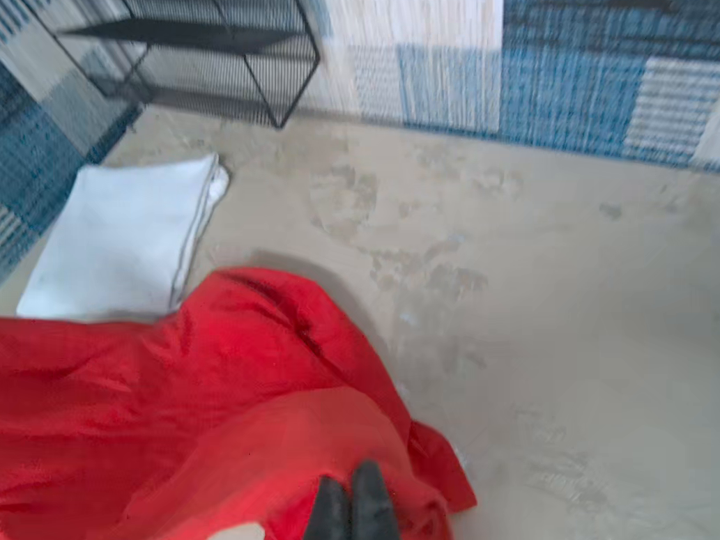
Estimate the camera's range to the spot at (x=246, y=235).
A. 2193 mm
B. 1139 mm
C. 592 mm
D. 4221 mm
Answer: C
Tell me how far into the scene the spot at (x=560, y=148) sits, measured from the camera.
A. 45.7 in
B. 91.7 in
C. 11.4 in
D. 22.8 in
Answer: D
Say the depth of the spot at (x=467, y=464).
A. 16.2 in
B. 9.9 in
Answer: A
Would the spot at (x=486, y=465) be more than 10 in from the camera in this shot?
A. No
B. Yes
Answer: B
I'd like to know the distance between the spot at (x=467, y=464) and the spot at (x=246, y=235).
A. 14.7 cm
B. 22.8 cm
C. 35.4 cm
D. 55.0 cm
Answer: C
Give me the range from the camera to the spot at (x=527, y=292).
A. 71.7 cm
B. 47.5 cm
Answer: B
